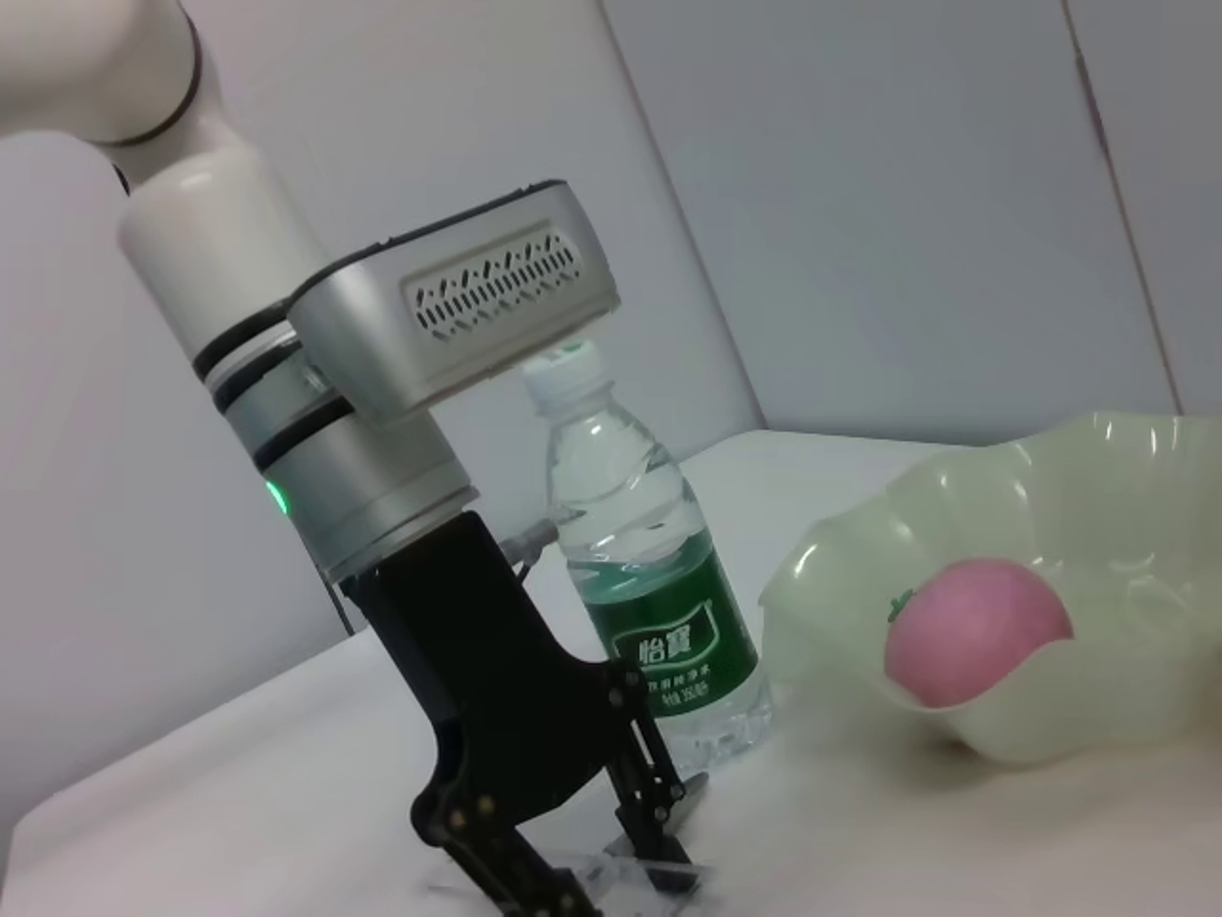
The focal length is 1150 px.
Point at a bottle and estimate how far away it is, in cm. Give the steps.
Location: (646, 574)
Edges: (574, 584), (705, 525)
Span in the image = √((705 - 574)² + (584 - 525)²) = 144 px
True span ≈ 5.8 cm
Depth = focal length × true span / span in the image = 1150 × 5.8 / 144 = 46.3 cm
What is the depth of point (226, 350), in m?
0.337
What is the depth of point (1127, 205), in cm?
56.0
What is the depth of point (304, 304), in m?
0.301
